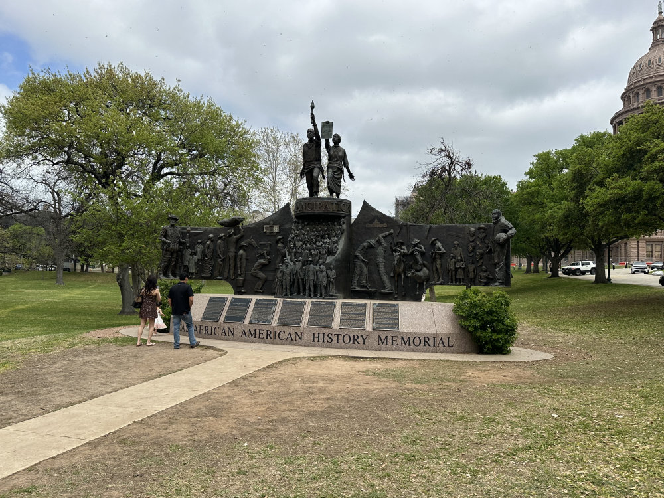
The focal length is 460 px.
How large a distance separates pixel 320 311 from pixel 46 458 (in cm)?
860

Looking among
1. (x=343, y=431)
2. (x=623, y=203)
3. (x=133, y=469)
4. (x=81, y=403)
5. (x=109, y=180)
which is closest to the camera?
(x=133, y=469)

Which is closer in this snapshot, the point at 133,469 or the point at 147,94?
the point at 133,469

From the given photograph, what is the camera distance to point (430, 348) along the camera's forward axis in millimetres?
11812

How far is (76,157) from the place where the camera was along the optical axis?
80.8 ft

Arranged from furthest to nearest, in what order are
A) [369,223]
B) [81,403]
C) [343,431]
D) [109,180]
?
[109,180] → [369,223] → [81,403] → [343,431]

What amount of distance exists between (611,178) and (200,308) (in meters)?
18.1

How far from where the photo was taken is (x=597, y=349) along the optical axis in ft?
44.2

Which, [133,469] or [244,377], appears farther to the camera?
[244,377]

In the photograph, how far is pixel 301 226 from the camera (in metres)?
15.3

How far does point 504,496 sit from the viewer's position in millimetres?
4027

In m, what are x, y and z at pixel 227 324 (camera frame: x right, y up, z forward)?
(-3.07, -2.22, 13.57)

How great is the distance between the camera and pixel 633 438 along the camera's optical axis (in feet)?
17.5

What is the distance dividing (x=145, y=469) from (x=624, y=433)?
5436 millimetres

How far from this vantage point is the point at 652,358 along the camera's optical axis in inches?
452

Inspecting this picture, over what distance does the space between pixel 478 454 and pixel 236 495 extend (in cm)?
257

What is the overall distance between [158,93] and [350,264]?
17.2 m

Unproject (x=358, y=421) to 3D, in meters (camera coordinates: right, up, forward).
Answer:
(0.35, -2.26, 6.04)

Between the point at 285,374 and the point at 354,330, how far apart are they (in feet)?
11.7

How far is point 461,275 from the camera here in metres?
13.9

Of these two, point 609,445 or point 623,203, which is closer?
point 609,445

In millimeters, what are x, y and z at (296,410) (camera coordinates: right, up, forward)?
(-507, -2298, 6590)

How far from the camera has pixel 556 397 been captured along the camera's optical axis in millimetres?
7258
